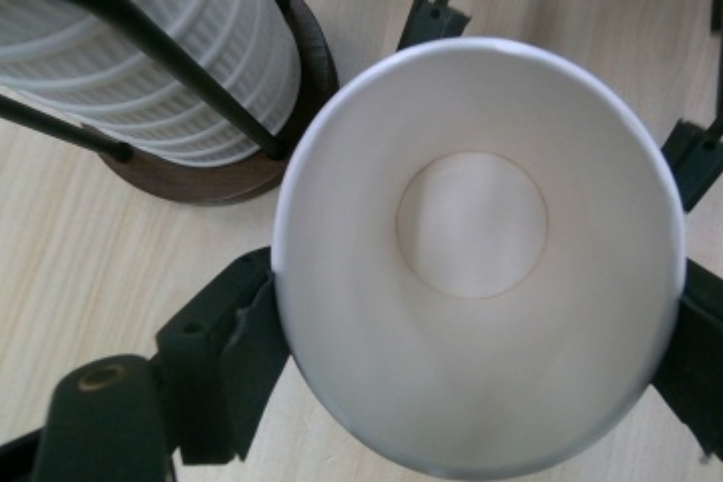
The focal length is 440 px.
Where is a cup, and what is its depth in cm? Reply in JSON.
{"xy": [470, 219], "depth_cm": 14.6}
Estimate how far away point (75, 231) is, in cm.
18.6
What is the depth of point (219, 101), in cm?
12.2
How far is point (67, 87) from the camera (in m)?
0.102
